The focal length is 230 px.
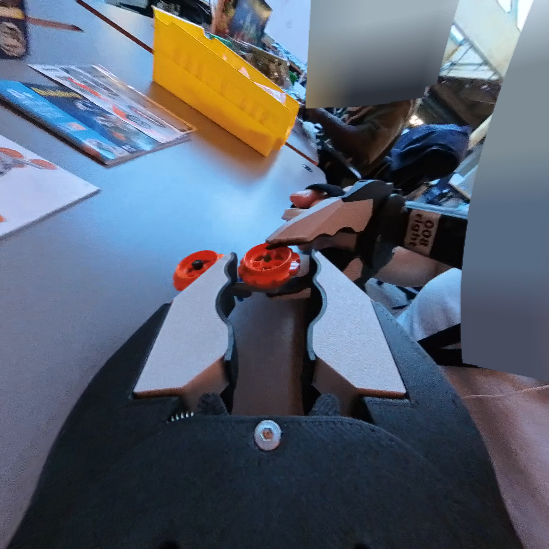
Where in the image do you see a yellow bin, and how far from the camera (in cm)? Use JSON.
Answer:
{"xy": [220, 80], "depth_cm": 43.3}

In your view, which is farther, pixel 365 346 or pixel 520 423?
pixel 520 423

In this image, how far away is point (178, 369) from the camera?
6.8 cm

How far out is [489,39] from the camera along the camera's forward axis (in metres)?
4.351

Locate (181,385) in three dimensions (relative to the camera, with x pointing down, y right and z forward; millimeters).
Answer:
(31, -26, 64)

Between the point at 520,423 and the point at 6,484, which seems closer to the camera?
the point at 6,484

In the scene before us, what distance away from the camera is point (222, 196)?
1.057ft

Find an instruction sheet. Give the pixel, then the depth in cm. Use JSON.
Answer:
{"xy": [29, 184], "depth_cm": 18.3}

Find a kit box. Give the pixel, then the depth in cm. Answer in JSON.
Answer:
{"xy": [80, 119], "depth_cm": 26.0}

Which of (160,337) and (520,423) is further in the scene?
(520,423)

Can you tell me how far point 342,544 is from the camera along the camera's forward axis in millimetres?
37

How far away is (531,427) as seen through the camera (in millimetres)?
178

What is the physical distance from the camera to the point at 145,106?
14.38 inches

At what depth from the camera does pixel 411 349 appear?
73mm

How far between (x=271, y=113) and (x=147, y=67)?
0.950ft

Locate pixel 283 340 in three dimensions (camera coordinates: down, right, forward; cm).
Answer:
(6.2, 0.8, 21.7)

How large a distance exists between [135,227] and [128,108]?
24.8cm

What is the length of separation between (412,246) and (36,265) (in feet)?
0.990

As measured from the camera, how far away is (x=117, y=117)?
0.304m

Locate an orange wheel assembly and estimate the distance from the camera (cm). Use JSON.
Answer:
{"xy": [267, 268], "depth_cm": 14.2}

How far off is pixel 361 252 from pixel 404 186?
1089mm
